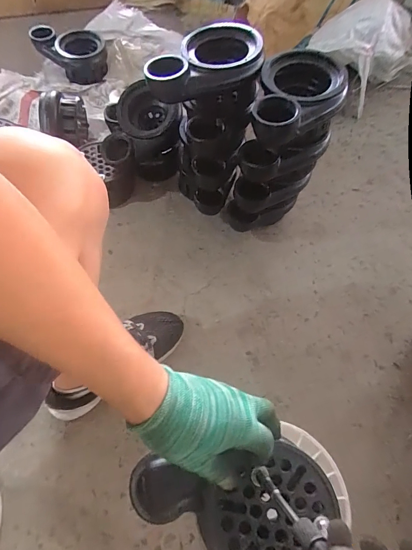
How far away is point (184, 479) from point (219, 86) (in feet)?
1.933

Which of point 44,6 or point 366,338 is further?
point 44,6

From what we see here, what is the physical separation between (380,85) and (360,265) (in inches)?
26.57

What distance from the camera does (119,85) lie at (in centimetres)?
101.4

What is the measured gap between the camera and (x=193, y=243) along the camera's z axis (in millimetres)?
822

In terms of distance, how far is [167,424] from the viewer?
0.277 meters

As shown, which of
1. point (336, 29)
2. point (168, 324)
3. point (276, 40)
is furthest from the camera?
point (276, 40)

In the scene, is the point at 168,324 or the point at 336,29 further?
the point at 336,29

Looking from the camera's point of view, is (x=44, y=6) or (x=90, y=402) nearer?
(x=90, y=402)

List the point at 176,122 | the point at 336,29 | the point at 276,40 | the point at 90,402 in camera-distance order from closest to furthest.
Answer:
the point at 90,402
the point at 176,122
the point at 336,29
the point at 276,40

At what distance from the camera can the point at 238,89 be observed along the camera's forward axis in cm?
60.2

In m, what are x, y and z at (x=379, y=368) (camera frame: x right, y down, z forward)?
(0.365, 0.197, 0.711)

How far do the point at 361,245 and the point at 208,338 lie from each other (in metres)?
0.453

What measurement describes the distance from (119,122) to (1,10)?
799 mm

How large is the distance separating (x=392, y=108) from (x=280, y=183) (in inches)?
26.04

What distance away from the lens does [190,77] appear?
56.7 centimetres

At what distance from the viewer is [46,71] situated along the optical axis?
3.438ft

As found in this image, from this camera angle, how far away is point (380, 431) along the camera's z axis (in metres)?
0.659

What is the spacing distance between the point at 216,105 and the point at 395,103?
2.462 ft

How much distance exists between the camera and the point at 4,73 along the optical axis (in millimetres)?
1000

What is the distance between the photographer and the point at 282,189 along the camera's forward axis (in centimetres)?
70.4

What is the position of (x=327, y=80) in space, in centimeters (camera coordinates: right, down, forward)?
(21.1, -33.9, 58.7)

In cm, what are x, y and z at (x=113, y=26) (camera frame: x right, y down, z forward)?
(-30.1, -80.8, 109.7)
